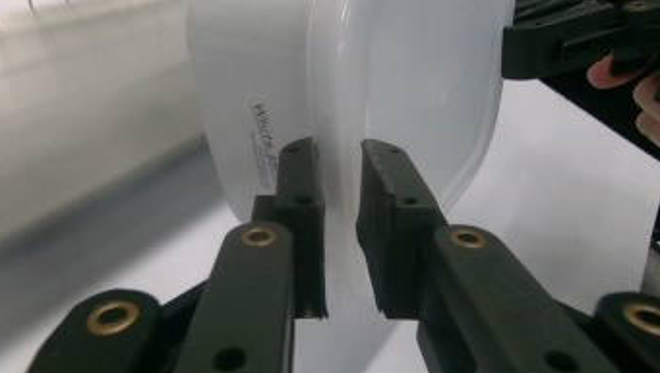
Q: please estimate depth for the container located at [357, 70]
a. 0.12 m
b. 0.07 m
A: a.
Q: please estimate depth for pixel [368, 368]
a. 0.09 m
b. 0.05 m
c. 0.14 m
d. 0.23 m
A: d.
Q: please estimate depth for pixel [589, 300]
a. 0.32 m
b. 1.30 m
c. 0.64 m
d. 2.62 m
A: a.
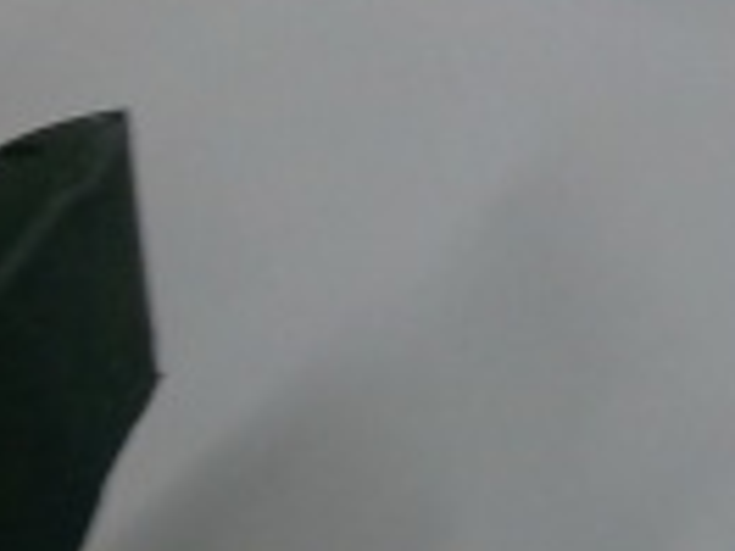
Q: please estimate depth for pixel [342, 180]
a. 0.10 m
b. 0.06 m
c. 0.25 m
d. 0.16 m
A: d.
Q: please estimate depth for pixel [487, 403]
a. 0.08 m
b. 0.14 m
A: b.
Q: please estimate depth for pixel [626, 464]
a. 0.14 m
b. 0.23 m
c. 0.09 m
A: a.
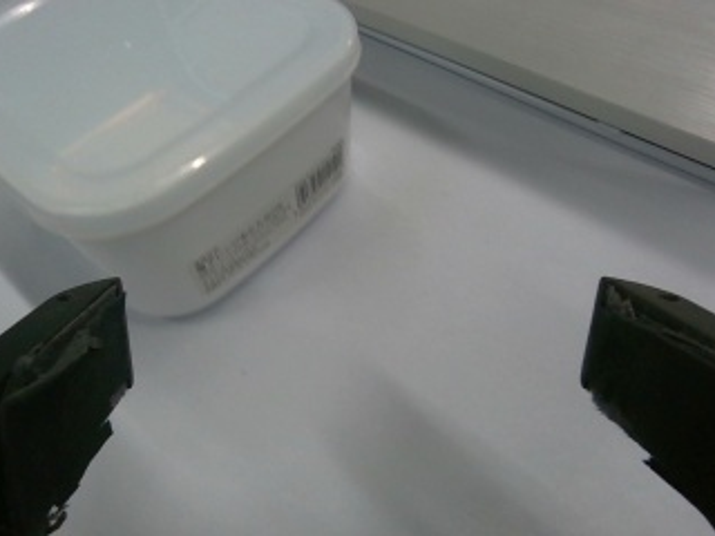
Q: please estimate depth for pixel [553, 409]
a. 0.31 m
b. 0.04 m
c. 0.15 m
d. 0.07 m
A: c.
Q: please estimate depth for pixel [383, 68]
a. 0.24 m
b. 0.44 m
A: a.
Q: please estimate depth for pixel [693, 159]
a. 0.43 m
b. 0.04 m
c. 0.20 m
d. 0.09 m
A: c.
